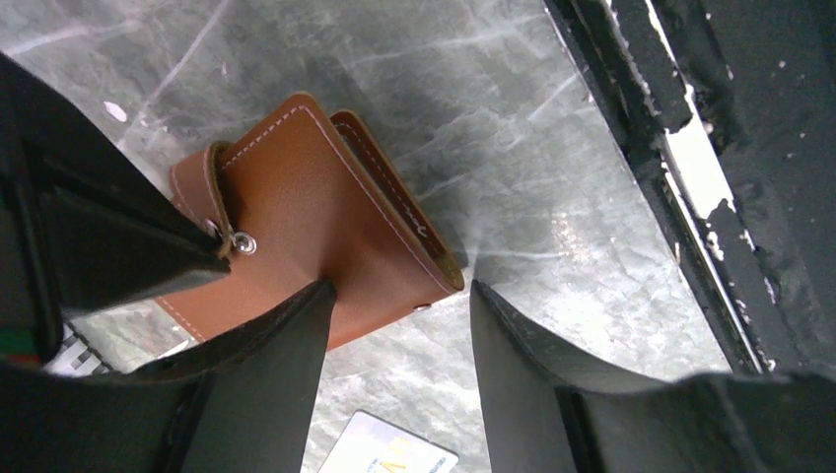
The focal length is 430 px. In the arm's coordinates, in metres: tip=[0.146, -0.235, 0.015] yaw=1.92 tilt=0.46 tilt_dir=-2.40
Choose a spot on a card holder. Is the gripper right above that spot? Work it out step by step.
Card holder: at (315, 236)
Where the gripper would land: (399, 289)
Offset right in the picture ≈ -0.027 m
Offset up in the picture ≈ 0.020 m
Picture right, in the arm's axes = (cos(yaw), sin(yaw)) = (cos(1.92), sin(1.92)) = (-0.342, 0.940)
Picture up, in the arm's axes = (-sin(yaw), cos(yaw)) = (-0.940, -0.342)
Move = offset right * picture right + offset up * picture up = -0.027 * (-0.342, 0.940) + 0.020 * (-0.940, -0.342) = (-0.010, -0.032) m
Goal = tip + move = (0.146, -0.235) + (-0.010, -0.032) = (0.136, -0.267) m
Length of the move = sqrt((-0.010)^2 + (-0.032)^2) = 0.034 m
Lined up (within 0.02 m)? 0.034 >= 0.02, so no
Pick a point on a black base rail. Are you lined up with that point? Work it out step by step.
Black base rail: at (690, 177)
Where the gripper would land: (399, 289)
Offset right in the picture ≈ 0.086 m
Offset up in the picture ≈ 0.043 m
Picture right, in the arm's axes = (cos(yaw), sin(yaw)) = (cos(1.92), sin(1.92)) = (-0.342, 0.940)
Picture up, in the arm's axes = (-sin(yaw), cos(yaw)) = (-0.940, -0.342)
Move = offset right * picture right + offset up * picture up = 0.086 * (-0.342, 0.940) + 0.043 * (-0.940, -0.342) = (-0.070, 0.066) m
Goal = tip + move = (0.146, -0.235) + (-0.070, 0.066) = (0.076, -0.169) m
Length of the move = sqrt((-0.070)^2 + 0.066^2) = 0.096 m
Lined up (within 0.02 m)? 0.096 >= 0.02, so no
